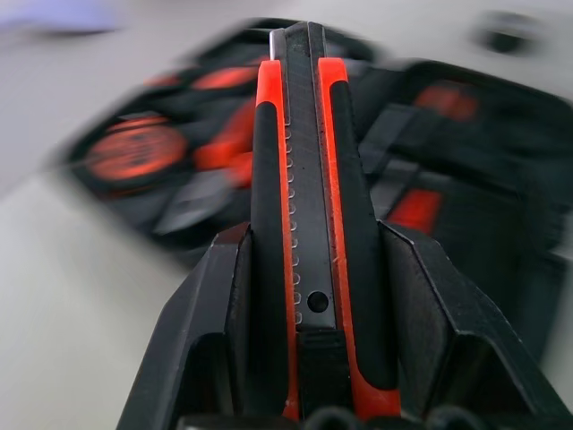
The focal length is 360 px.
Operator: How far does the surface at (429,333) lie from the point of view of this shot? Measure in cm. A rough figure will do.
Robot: ~6 cm
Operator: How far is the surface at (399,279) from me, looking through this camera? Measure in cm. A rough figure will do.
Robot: ~8 cm
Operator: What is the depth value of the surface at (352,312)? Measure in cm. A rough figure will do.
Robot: ~8 cm
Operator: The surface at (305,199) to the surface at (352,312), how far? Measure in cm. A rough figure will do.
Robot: ~3 cm
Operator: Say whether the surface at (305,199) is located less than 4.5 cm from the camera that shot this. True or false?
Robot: false
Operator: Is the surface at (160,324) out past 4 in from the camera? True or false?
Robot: false
